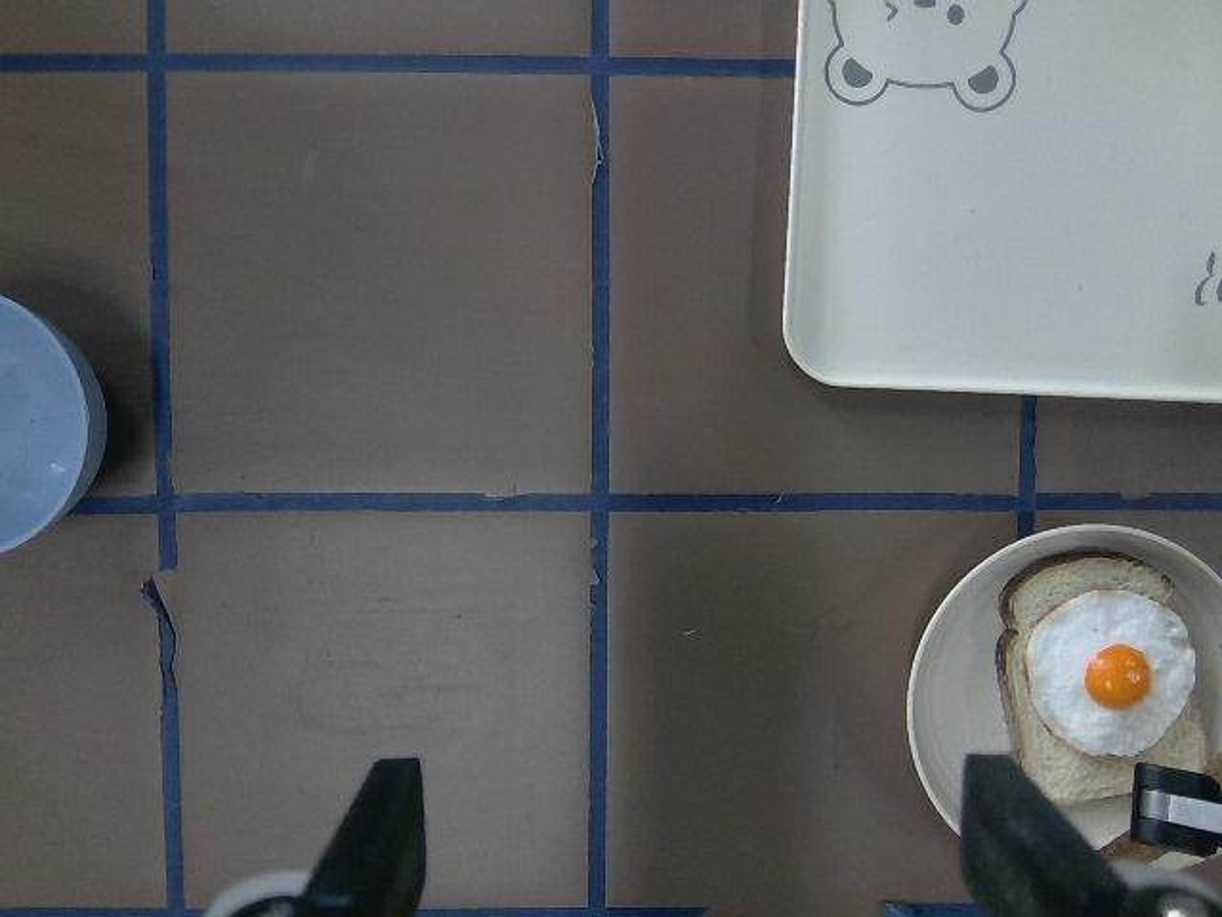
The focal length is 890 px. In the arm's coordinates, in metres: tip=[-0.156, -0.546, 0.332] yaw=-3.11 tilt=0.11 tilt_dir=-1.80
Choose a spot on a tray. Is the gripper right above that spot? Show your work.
Tray: pixel (1007, 182)
Spot straight below the gripper: (628, 558)
Error right in the image ≈ 0.211 m
Error up in the image ≈ 0.202 m
Image right, in the arm's axes = (cos(yaw), sin(yaw)) = (cos(-3.11), sin(-3.11)) = (-1.000, -0.032)
Image up, in the arm's axes = (-sin(yaw), cos(yaw)) = (0.032, -1.000)
Move = error right * image right + error up * image up = 0.211 * (-1.000, -0.032) + 0.202 * (0.032, -1.000) = (-0.205, -0.209) m
Goal = tip + move = (-0.156, -0.546) + (-0.205, -0.209) = (-0.361, -0.755) m
Length of the move = sqrt((-0.205)^2 + (-0.209)^2) = 0.293 m
Lined up (within 0.02 m)? 0.293 >= 0.02, so no
